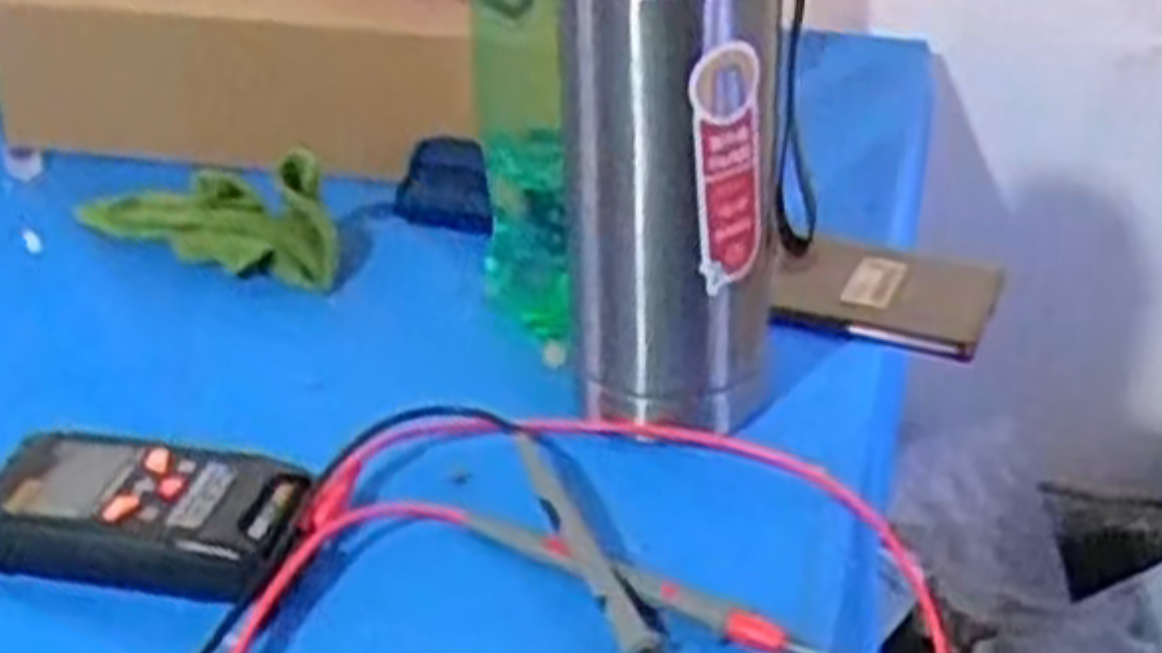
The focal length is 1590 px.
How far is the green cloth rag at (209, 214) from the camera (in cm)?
73.7
